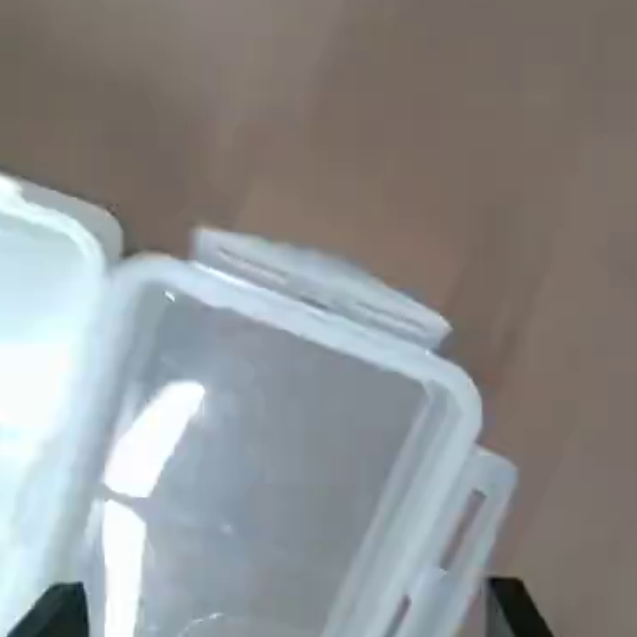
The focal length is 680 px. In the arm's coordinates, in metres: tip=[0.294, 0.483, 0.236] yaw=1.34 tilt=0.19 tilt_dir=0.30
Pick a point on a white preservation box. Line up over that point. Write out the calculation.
White preservation box: at (226, 438)
Where the gripper would land: (275, 330)
Offset right in the image ≈ -0.030 m
Offset up in the image ≈ -0.064 m
Image right, in the arm's axes = (cos(yaw), sin(yaw)) = (cos(1.34), sin(1.34)) = (0.229, 0.973)
Image up, in the arm's axes = (-sin(yaw), cos(yaw)) = (-0.973, 0.229)
Move = offset right × image right + offset up × image up = -0.030 × (0.229, 0.973) + (-0.064) × (-0.973, 0.229) = (0.055, -0.044) m
Goal = tip + move = (0.294, 0.483) + (0.055, -0.044) = (0.349, 0.439) m
Length of the move = √(0.055² + (-0.044)²) = 0.070 m
Lined up already (within 0.02 m)? 0.070 ≥ 0.02, so no
